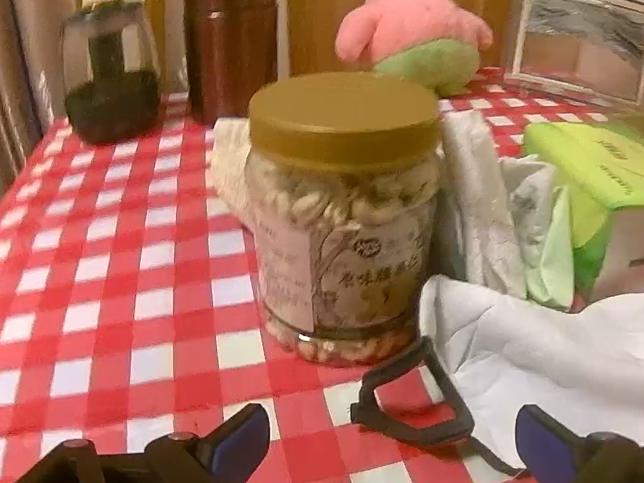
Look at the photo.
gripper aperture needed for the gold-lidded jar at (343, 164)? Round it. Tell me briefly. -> Looks like 0.09 m.
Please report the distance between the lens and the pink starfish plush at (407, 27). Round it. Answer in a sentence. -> That's 0.52 m.
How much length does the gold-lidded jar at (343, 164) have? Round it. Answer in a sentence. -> I make the gold-lidded jar at (343, 164) about 0.16 m.
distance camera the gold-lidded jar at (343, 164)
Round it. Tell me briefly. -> Roughly 0.20 m from the viewpoint.
